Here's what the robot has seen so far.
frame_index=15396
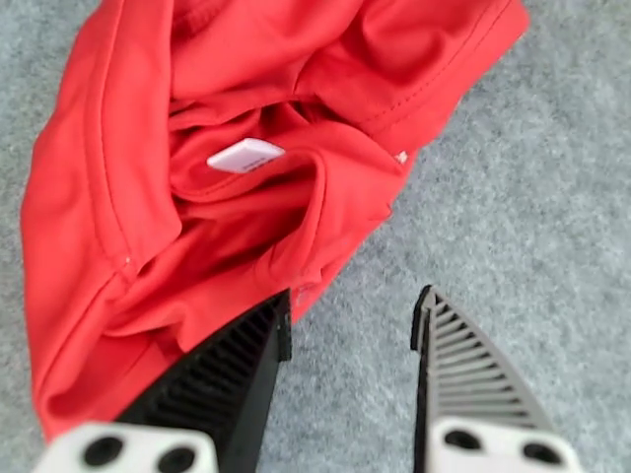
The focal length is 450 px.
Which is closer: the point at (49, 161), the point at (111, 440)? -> The point at (111, 440) is nearer the lens.
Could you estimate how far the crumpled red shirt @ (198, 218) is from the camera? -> It's 16.3 cm away.
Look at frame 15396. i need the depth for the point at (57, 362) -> I'd say 14.3 cm.
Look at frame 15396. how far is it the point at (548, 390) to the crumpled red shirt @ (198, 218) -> ~16.1 cm
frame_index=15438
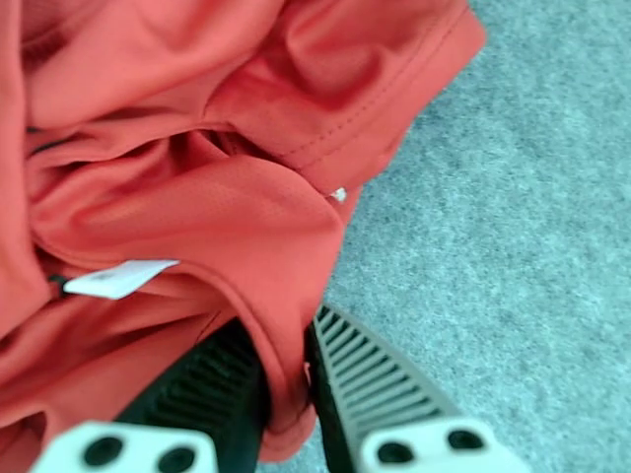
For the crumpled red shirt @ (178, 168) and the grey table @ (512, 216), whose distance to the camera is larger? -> My answer is the grey table.
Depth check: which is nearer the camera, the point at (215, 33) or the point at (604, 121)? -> Should be the point at (215, 33).
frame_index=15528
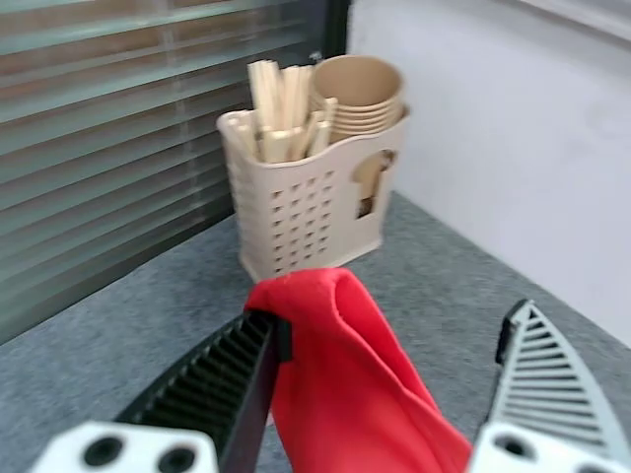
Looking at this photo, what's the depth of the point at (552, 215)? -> Around 45.0 cm.
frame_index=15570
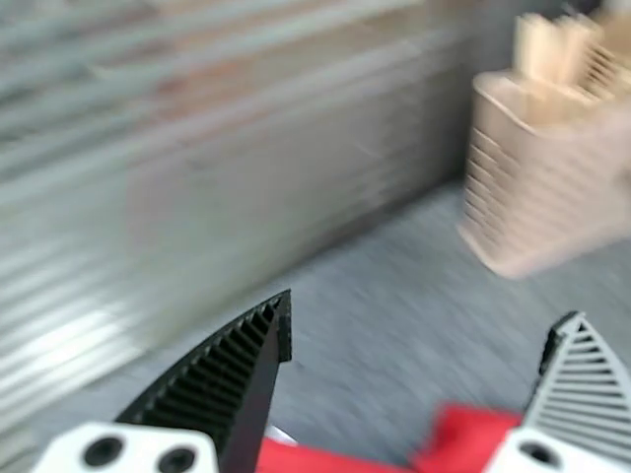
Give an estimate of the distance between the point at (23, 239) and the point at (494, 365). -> 33.5 cm
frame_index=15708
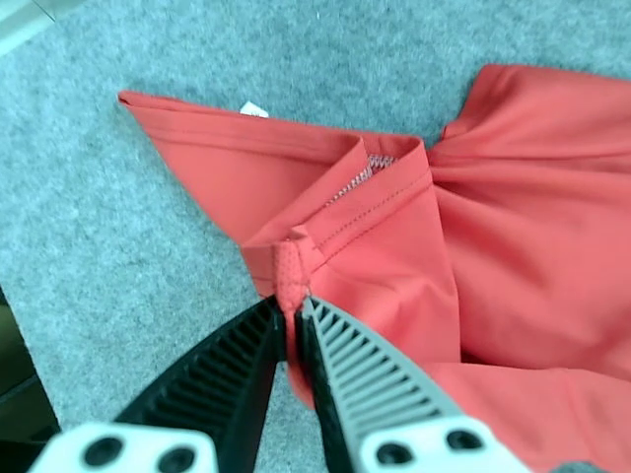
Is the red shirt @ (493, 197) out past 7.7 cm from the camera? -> Yes.
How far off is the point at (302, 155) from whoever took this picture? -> It's about 19.8 cm away.
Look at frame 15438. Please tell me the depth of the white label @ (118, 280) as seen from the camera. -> I'd say 11.6 cm.
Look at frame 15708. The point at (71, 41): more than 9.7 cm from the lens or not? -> Yes.
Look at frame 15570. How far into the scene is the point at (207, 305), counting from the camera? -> 42.4 cm or so.
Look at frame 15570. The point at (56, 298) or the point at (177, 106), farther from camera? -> I think the point at (56, 298).
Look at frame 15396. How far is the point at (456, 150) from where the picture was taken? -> 19.1 cm, roughly.
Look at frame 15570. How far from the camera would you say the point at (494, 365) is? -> It's 31.9 cm away.
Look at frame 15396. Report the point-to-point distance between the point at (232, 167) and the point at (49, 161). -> It comes to 6.0 cm.
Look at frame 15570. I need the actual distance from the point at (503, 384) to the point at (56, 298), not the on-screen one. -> ~33.1 cm
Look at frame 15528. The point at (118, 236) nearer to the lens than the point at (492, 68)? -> No.
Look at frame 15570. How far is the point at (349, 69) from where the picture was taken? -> Depth: 34.0 cm.
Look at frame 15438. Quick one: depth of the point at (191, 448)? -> Approximately 7.1 cm.
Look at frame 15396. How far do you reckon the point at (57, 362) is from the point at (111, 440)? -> ~8.6 cm
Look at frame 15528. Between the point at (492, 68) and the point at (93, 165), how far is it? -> That's roughly 40.2 cm.
